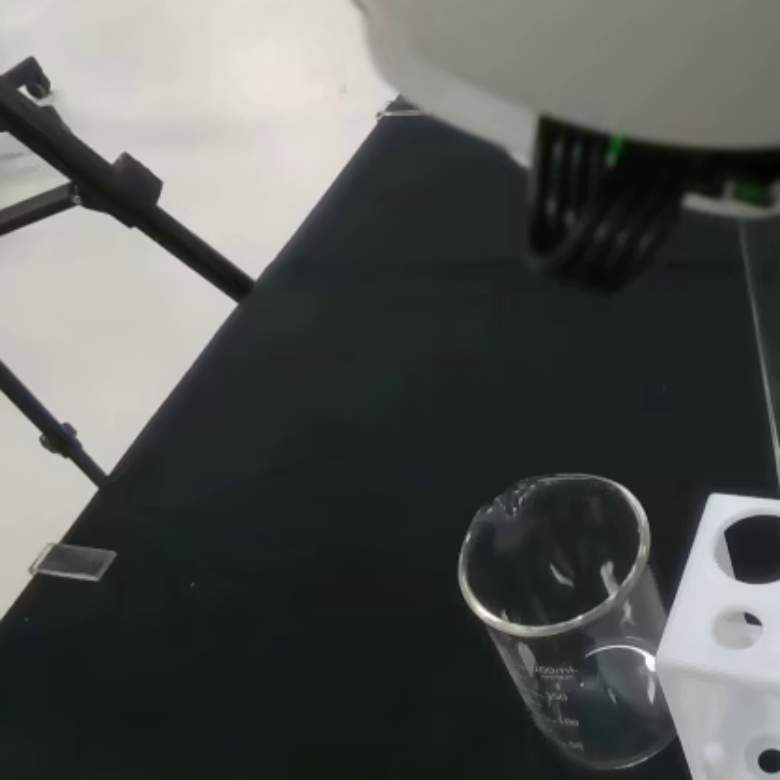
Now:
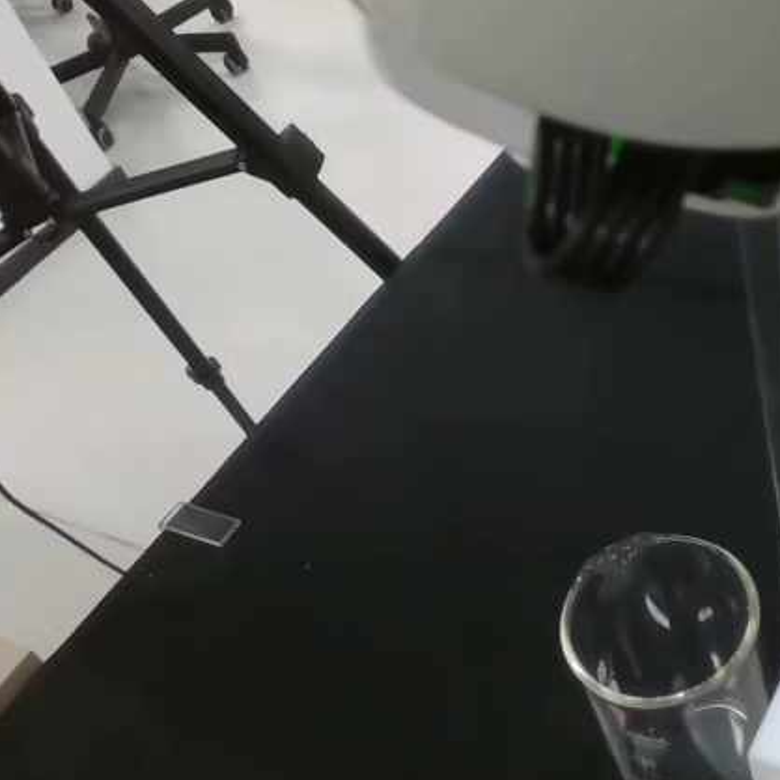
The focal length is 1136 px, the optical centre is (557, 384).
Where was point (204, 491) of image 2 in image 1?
[72, 532]
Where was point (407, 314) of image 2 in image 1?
[267, 329]
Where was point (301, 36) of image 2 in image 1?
[125, 103]
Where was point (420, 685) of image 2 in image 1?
[324, 679]
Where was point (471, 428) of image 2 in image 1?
[346, 428]
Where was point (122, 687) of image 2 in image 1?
[9, 733]
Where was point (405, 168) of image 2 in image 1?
[250, 222]
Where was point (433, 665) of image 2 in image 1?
[335, 657]
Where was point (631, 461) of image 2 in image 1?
[510, 436]
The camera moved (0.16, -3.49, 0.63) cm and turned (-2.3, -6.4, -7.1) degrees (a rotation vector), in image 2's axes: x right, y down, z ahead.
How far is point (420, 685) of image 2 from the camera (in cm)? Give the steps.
In image 1: (324, 679)
Lens distortion: small
Corrected for the turn = (324, 679) rotated by (2.3, 6.4, 7.1) degrees = (424, 604)
Disparity in y = 604 − 685 = -81 px
Pixels from centre = 604 − 384 = 220 px
Depth = (focal length × move down − pixels from centre × move ahead) ÷ disparity = (1136 × (-3.49) − 220 × 0.63) ÷ (-81) = (-3964.64 − 138.6) ÷ (-81) = -4103.24 ÷ (-81) = 50.7 cm
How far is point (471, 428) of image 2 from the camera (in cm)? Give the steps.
In image 1: (346, 428)
Lens distortion: small
Corrected for the turn = (346, 428) rotated by (2.3, 6.4, 7.1) degrees = (474, 364)
Disparity in y = 364 − 428 = -64 px
Pixels from centre = 364 − 384 = -20 px
Depth = (focal length × move down − pixels from centre × move ahead) ÷ disparity = (1136 × (-3.49) − (-20) × 0.63) ÷ (-64) = (-3964.64 − (-12.6)) ÷ (-64) = -3952.04 ÷ (-64) = 61.8 cm
